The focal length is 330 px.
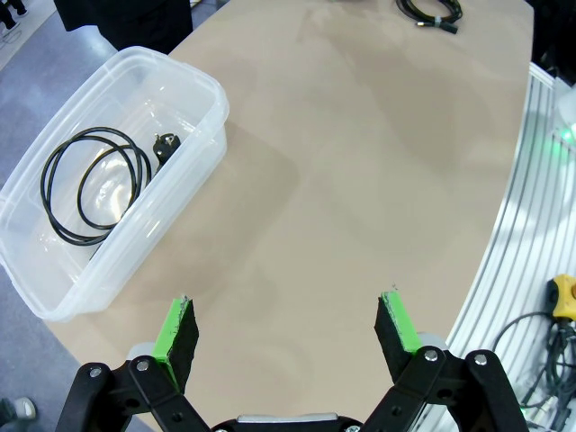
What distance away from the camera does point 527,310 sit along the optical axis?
491 millimetres

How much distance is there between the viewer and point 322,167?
0.426 m

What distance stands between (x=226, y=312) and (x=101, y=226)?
0.660 feet

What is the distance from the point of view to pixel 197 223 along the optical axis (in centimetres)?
40.9

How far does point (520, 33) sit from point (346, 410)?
32.45 inches

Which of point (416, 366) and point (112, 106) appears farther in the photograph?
point (112, 106)

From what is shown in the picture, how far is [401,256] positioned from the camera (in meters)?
0.387

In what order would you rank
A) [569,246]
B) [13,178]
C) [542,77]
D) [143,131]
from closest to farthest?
1. [13,178]
2. [143,131]
3. [569,246]
4. [542,77]

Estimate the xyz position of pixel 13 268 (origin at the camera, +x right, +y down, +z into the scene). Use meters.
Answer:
(-0.326, 0.055, 0.288)

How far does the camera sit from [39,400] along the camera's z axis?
1.121m

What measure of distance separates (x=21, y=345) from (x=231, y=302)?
1.669 metres

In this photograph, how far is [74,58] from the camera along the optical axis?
5.769 feet

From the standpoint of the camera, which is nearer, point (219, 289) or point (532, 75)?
point (219, 289)

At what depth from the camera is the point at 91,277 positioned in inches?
11.14

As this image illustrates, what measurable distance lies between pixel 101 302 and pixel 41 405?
4.972ft

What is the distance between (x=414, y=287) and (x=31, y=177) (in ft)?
1.717

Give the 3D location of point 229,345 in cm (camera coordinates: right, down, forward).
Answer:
(-6.7, 14.5, 36.3)

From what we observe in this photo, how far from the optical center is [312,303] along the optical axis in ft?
1.229

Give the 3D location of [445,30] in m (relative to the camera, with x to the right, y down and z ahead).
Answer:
(0.309, -0.376, 0.508)

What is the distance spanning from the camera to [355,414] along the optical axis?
0.333 m

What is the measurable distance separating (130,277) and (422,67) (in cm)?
55.5

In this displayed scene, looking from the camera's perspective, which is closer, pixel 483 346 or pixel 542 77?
pixel 483 346

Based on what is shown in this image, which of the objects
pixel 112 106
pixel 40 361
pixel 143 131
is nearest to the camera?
pixel 112 106
